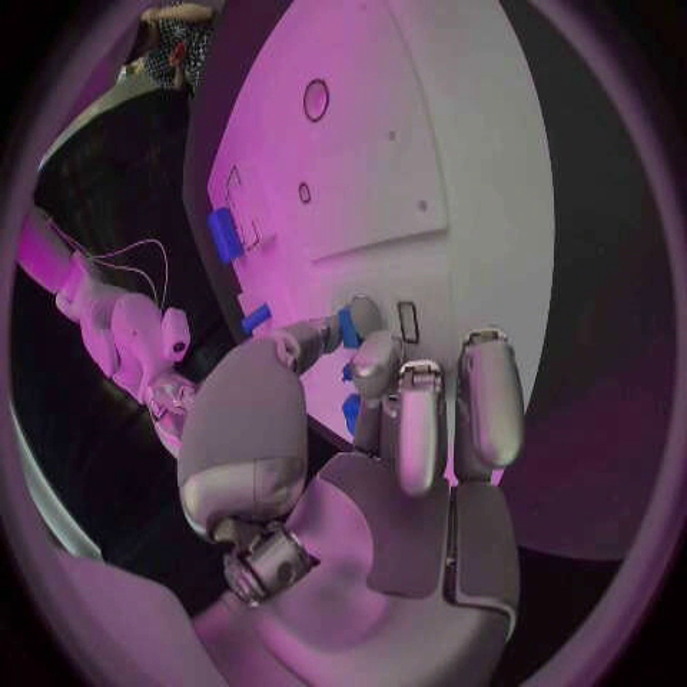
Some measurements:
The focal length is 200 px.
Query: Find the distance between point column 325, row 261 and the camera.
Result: 14.6 centimeters.
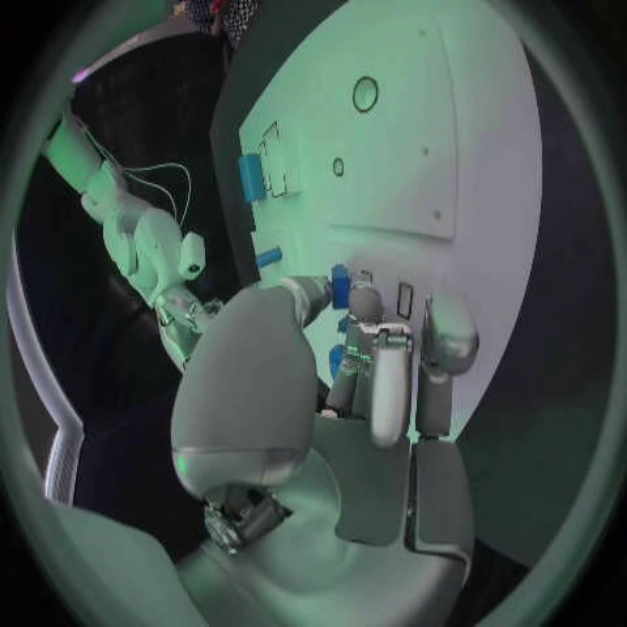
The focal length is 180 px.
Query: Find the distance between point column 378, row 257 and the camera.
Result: 13.4 centimeters.
